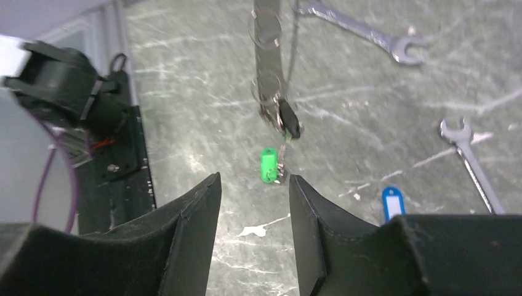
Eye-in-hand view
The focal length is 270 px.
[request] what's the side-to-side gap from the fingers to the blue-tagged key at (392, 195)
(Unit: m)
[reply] Right: 0.154 metres.
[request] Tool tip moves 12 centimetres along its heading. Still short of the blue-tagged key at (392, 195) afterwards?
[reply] No.
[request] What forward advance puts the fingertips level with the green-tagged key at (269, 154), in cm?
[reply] 14.4 centimetres.
